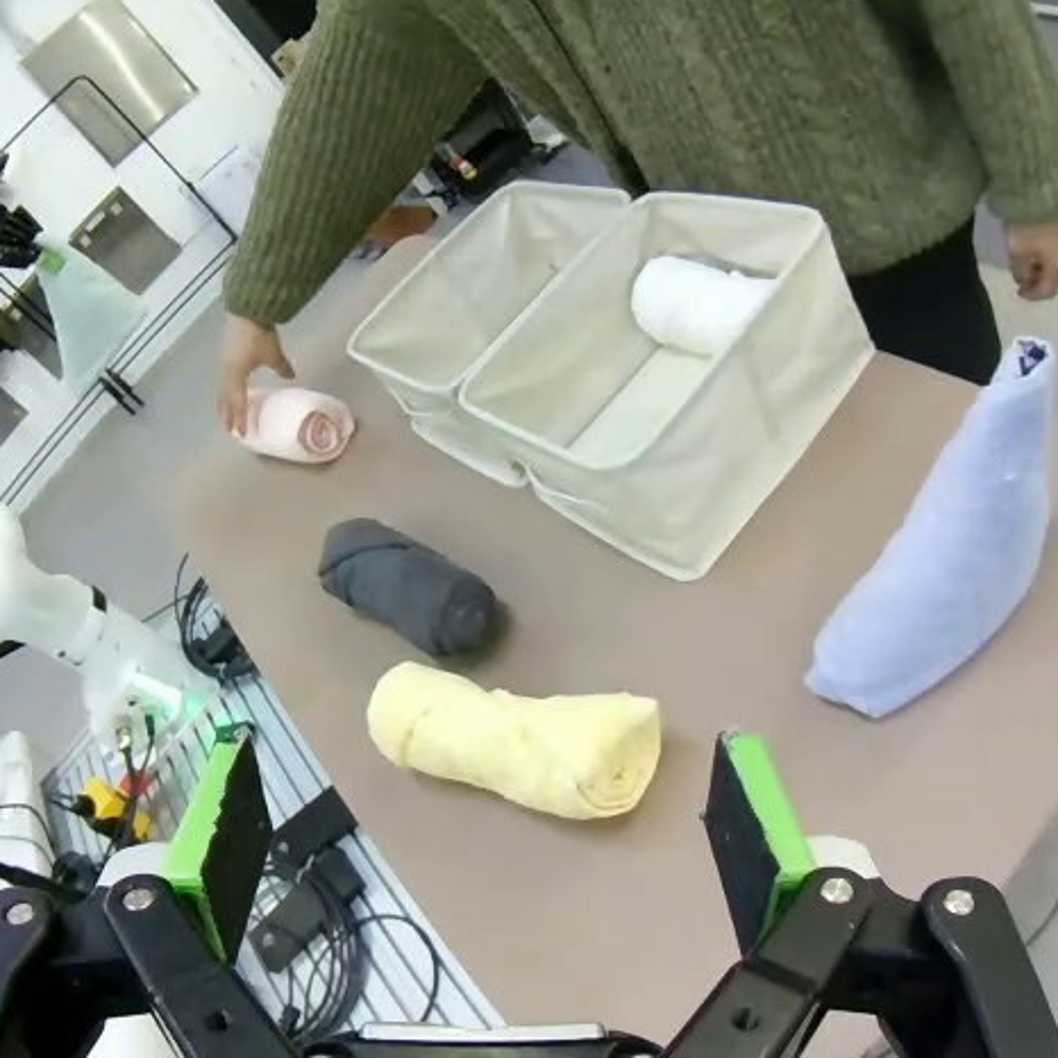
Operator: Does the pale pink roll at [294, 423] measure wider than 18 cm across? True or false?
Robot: false
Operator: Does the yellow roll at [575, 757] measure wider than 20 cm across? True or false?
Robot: false
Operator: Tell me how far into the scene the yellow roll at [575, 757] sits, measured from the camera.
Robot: 50 cm
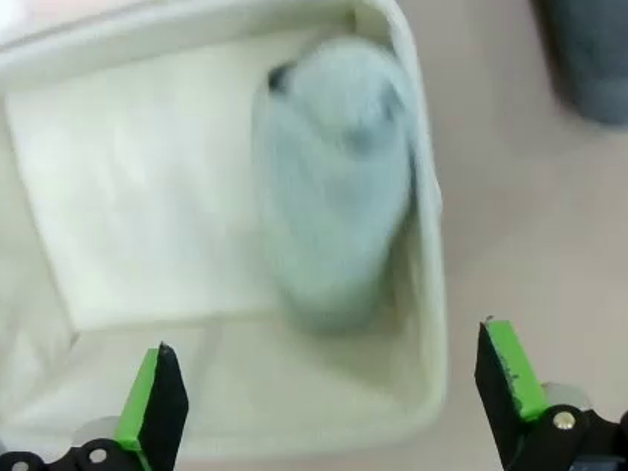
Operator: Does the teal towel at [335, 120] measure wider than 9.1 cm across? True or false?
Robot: false
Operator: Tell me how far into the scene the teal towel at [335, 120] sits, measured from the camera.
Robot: 20 cm
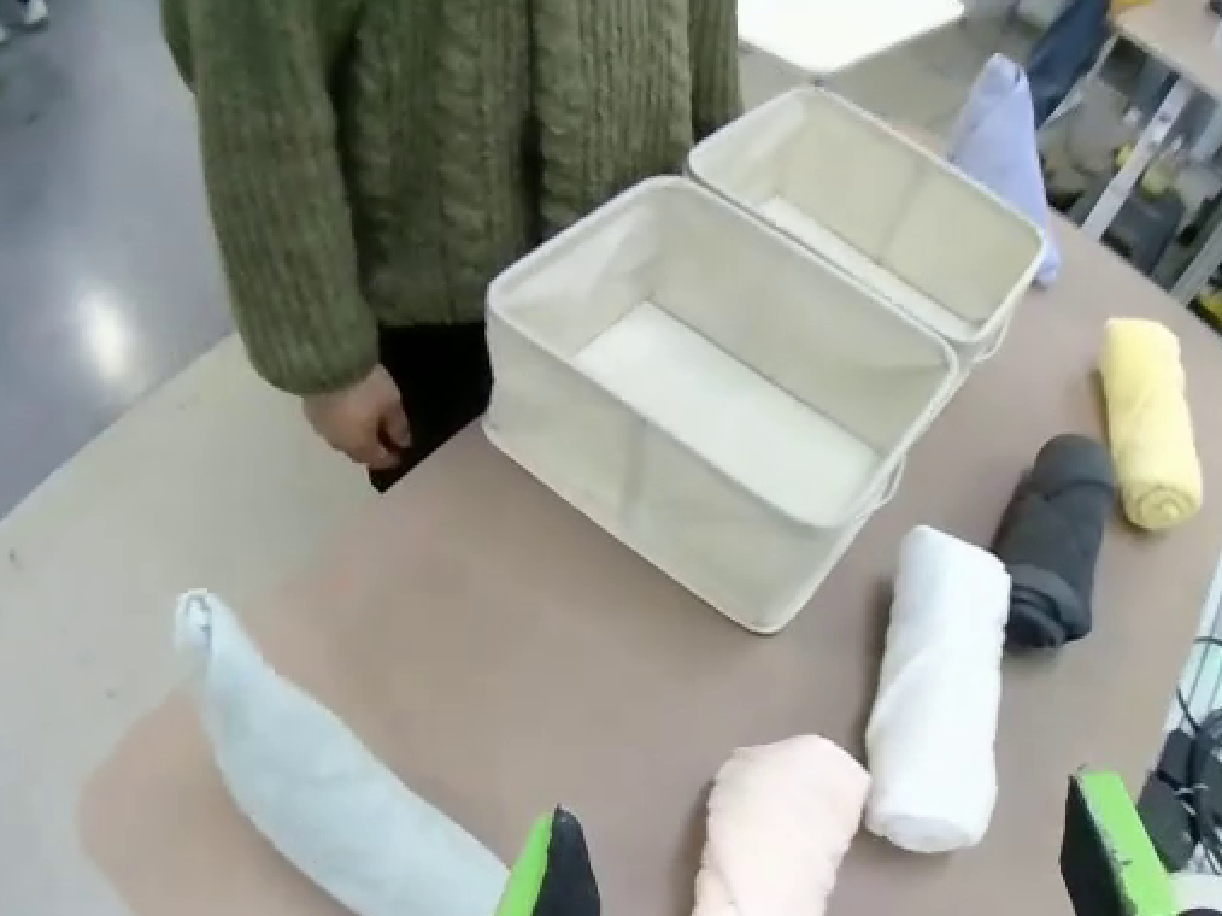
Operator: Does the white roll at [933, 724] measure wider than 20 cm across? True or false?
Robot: false
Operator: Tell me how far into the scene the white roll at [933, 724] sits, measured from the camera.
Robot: 54 cm
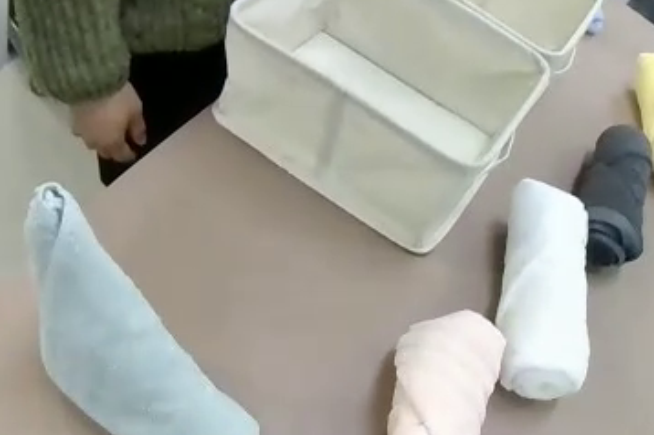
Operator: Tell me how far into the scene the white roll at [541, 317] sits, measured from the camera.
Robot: 59 cm
